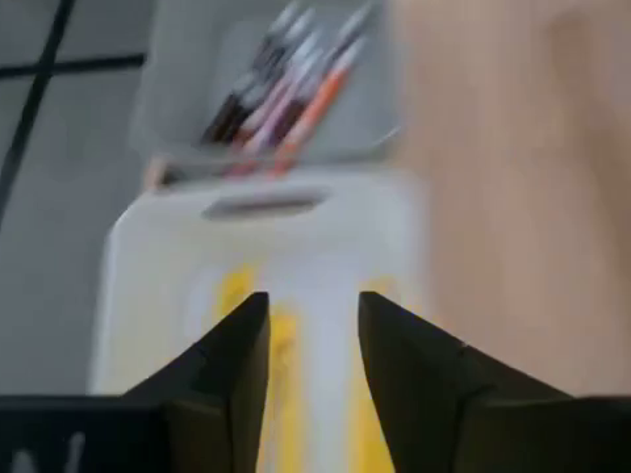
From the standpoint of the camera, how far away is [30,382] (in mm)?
1017

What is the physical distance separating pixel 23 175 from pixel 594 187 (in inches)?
58.98

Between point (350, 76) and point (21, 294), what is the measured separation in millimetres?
1208

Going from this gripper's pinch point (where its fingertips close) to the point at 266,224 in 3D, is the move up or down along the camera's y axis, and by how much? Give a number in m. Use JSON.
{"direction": "up", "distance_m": 0.026}

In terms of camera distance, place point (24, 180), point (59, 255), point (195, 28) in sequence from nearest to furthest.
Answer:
point (195, 28) < point (59, 255) < point (24, 180)

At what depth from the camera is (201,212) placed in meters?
0.200

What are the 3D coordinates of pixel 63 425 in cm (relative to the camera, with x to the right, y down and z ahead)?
(-2.0, 1.5, 3.2)

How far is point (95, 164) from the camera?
4.106 feet

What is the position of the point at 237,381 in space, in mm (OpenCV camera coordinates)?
(-12, 22, 65)

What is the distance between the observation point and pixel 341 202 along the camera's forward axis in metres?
0.199

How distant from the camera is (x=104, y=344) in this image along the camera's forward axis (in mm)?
170

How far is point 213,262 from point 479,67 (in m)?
0.214

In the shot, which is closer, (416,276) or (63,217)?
(416,276)

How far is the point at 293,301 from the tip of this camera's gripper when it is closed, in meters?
0.124

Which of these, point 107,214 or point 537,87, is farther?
point 107,214

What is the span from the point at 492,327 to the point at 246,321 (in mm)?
178

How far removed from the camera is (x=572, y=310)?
0.746 feet

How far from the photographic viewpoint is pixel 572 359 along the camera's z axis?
21.9 cm

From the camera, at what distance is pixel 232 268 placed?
0.777 feet

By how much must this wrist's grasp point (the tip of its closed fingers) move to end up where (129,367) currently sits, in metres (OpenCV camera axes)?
(-0.086, 0.040, 0.079)

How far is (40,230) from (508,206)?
1.314 meters

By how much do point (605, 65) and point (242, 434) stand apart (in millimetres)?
320

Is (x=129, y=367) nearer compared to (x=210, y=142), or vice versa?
(x=129, y=367)

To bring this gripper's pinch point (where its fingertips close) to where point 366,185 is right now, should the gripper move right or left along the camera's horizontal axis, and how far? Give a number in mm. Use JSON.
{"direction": "right", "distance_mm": 22}

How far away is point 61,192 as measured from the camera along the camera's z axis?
4.029 feet

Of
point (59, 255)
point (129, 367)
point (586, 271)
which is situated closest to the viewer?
point (129, 367)

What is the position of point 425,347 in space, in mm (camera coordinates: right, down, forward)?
(19, 19, 75)
